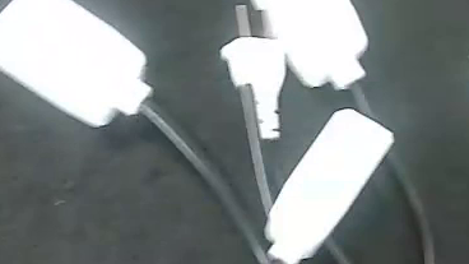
How broad is the plug at (x=47, y=42) in cm? Tell me briefly.
From the image, the width of the plug at (x=47, y=42) is estimated at 3.4 cm.

camera to the plug at (x=47, y=42) distance pls
Report lengths in cm. Tell me briefly.
The estimated depth of the plug at (x=47, y=42) from the camera is 19.9 cm.

